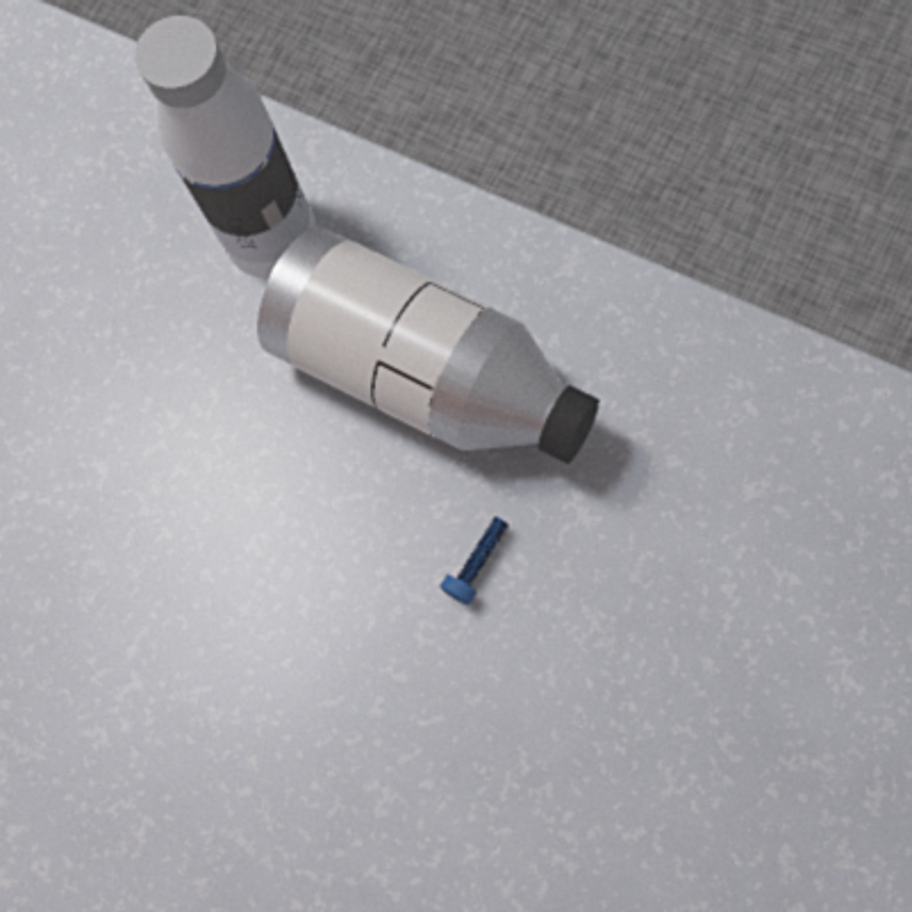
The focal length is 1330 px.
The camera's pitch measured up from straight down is 20 degrees.
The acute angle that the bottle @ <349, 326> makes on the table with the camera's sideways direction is 30 degrees.
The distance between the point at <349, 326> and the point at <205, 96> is 102 mm.
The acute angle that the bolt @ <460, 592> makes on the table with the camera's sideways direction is 58 degrees.
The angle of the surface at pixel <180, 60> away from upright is 90 degrees.
